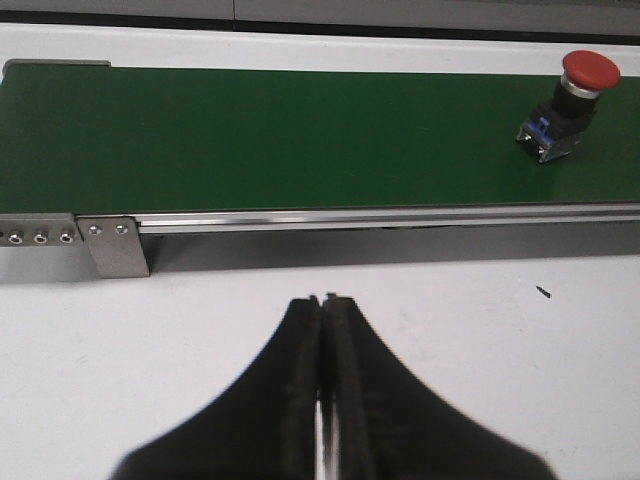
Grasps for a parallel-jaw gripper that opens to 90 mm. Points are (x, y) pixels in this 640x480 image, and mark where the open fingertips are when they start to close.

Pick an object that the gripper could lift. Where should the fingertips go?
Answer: [[531, 84], [612, 121]]

